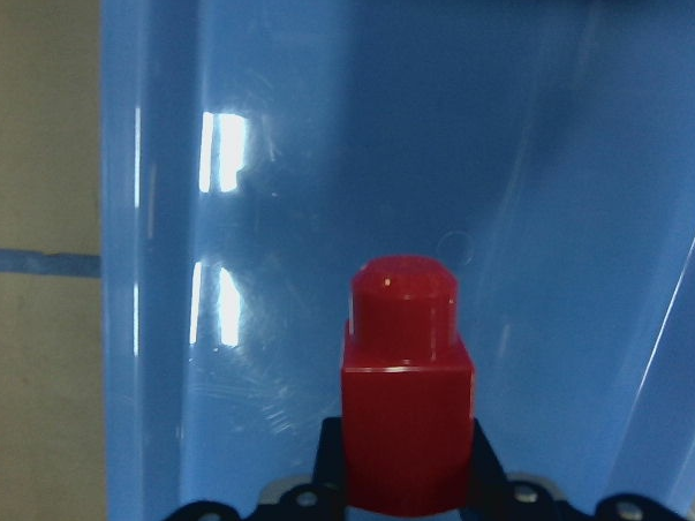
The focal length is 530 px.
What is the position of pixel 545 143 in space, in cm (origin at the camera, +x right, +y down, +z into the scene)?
(8.2, -4.8, 21.9)

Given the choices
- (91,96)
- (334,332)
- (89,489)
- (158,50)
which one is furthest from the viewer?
(89,489)

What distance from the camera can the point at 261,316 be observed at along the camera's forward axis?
0.235 metres

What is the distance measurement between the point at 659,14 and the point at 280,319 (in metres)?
0.197

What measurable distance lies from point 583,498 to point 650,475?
39 mm

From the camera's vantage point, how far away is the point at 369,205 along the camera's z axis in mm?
222

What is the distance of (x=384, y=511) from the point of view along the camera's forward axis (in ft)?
0.430

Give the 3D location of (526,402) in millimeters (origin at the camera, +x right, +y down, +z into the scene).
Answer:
(88, 70, 262)

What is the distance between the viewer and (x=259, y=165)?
213mm

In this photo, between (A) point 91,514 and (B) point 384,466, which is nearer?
(B) point 384,466

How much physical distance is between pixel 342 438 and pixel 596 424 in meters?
0.189

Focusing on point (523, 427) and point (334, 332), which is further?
point (523, 427)

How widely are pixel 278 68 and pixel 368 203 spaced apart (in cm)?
6.3

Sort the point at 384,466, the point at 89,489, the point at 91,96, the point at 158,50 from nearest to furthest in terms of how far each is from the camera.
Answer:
the point at 384,466
the point at 158,50
the point at 91,96
the point at 89,489

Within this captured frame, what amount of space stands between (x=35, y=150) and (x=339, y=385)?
159 mm

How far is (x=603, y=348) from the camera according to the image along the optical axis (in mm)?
255

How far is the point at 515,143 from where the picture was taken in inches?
8.57

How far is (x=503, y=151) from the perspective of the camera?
0.218 meters

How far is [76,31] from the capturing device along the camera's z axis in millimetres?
194

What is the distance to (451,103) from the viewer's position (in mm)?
210

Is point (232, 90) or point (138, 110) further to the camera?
point (232, 90)

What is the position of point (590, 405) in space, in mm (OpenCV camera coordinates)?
(122, 73, 266)

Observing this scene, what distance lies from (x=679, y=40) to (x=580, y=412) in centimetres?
17.4
